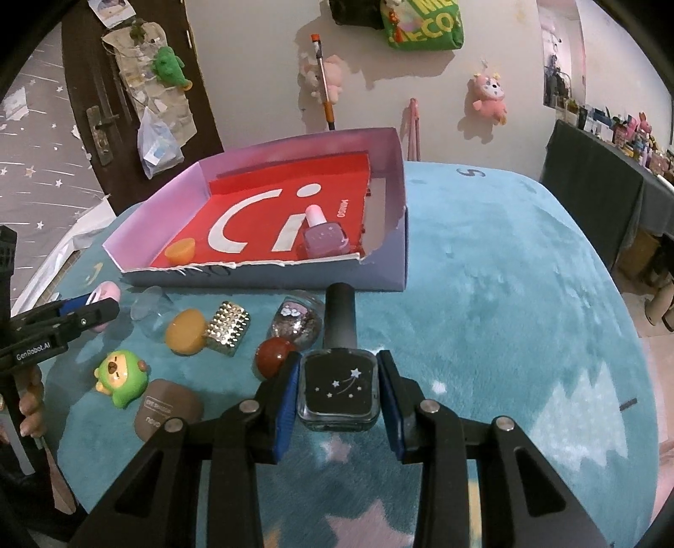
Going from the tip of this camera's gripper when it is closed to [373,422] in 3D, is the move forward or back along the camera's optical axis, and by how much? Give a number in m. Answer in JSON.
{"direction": "back", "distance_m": 0.035}

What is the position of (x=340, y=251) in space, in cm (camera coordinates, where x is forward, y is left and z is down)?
(20.1, -0.2, -3.3)

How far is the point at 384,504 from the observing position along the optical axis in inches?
3.63

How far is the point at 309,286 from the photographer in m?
0.188

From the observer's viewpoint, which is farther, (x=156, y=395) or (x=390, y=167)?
(x=390, y=167)

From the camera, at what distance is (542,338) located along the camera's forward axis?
132 mm

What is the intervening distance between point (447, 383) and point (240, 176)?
37.1 cm

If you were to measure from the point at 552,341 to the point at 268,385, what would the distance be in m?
0.177

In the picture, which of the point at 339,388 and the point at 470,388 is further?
the point at 470,388

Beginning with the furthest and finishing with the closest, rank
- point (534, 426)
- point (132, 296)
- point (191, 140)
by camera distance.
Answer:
point (191, 140), point (132, 296), point (534, 426)

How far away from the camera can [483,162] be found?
1.042 metres

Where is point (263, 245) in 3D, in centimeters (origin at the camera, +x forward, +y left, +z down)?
(24.7, 7.4, -4.6)

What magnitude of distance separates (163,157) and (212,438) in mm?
1108

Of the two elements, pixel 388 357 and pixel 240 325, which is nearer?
pixel 388 357

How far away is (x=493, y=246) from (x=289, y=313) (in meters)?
0.184

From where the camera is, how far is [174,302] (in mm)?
214

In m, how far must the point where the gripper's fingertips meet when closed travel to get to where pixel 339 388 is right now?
0.029

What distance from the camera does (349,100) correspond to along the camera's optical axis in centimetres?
96.5

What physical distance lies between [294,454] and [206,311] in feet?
0.458

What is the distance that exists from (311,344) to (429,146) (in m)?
1.270

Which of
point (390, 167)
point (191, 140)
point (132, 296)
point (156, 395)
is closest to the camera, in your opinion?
point (156, 395)

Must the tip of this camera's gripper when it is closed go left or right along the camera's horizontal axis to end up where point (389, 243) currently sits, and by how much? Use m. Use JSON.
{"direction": "right", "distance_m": 0.029}

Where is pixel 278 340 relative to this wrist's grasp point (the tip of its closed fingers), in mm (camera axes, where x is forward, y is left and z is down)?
(14, 35, -9)

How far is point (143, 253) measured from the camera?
0.849ft

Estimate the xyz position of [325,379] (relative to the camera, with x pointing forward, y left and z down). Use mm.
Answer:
(104, 5, 36)

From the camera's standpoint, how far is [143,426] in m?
0.115

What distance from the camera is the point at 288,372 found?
0.326ft
